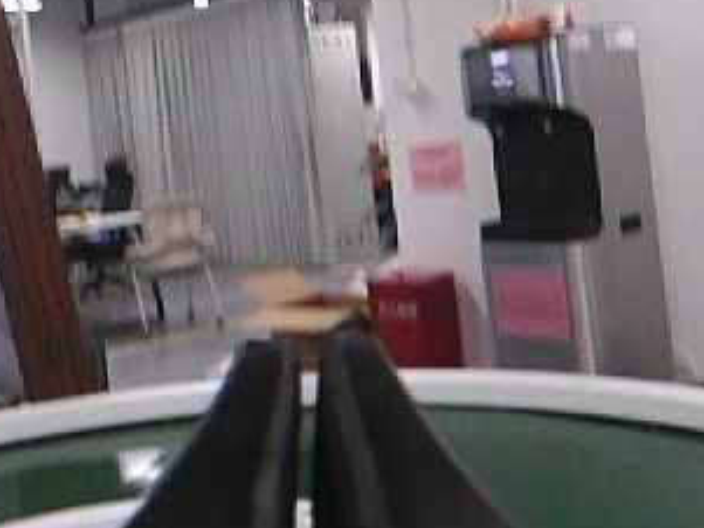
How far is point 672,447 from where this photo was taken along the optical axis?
1.373m

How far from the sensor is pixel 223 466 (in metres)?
0.091

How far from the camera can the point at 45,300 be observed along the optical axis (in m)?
2.177

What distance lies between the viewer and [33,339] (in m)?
2.167

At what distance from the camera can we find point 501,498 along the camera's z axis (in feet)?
4.142

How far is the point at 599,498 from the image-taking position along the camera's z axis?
122.7 cm

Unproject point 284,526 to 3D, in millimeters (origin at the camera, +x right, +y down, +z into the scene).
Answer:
(-5, 20, 89)

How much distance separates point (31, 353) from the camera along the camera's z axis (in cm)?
216.7

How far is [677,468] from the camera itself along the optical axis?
4.257 feet

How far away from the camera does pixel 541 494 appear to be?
1.262 metres
